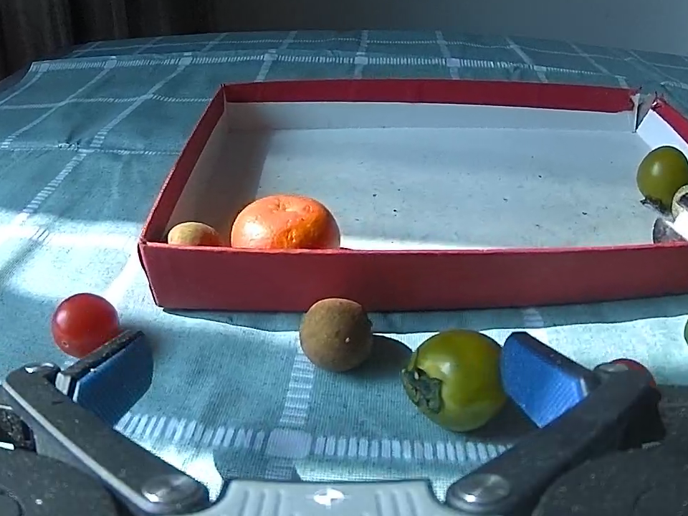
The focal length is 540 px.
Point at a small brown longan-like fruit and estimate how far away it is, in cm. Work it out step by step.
Pixel: (335, 334)
Edges: (299, 335), (372, 335)
Apparent size = 372 - 299 = 73 px
Physical size ~ 2.5 cm
Distance = focal length * physical size / apparent size = 540 * 2.5 / 73 = 18.5 cm
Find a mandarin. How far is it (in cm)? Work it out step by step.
Pixel: (279, 221)
Edges: (234, 221), (335, 221)
Apparent size = 335 - 234 = 101 px
Physical size ~ 4.1 cm
Distance = focal length * physical size / apparent size = 540 * 4.1 / 101 = 21.9 cm
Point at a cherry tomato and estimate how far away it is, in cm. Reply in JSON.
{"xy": [84, 321], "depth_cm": 18.0}
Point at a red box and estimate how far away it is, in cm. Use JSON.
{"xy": [475, 231], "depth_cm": 25.6}
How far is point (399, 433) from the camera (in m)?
0.160
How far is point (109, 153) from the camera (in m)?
0.340
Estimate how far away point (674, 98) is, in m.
0.444
